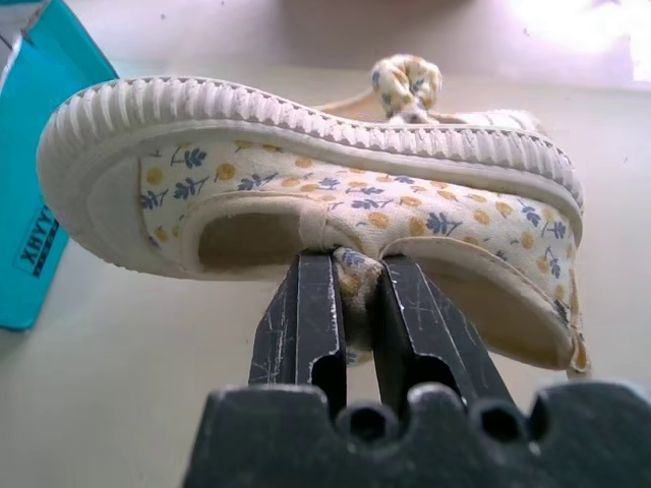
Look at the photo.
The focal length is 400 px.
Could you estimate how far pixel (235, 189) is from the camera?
11.5 cm
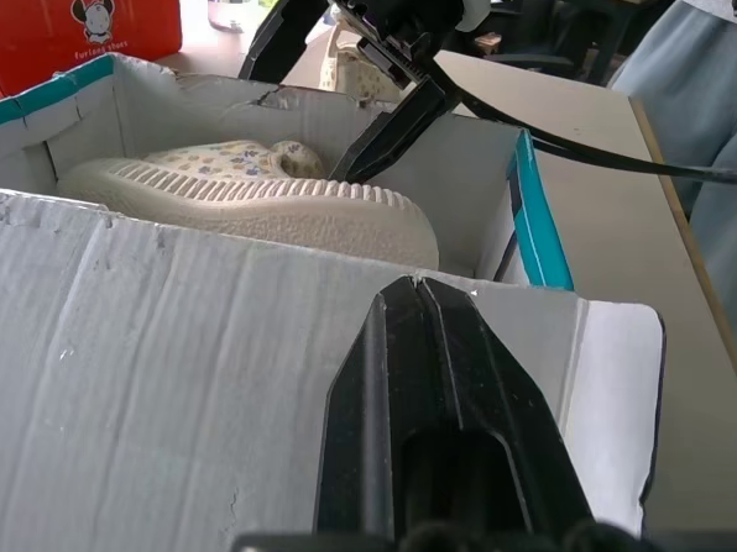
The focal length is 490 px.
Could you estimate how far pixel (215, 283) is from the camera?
11.3 cm
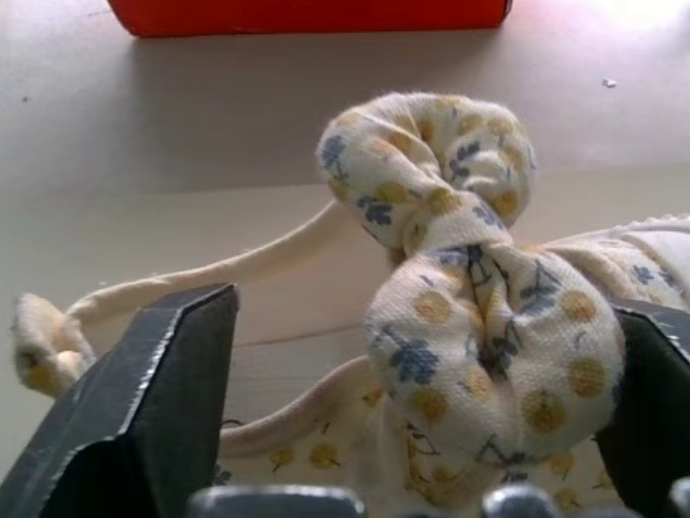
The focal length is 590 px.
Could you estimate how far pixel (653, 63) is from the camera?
28.3 cm
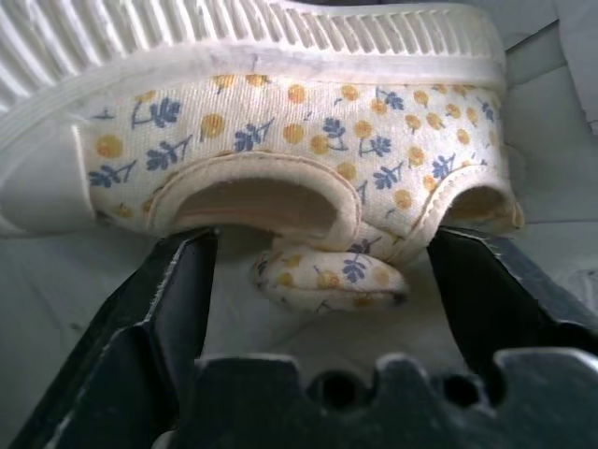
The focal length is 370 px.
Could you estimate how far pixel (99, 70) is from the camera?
7.1 cm
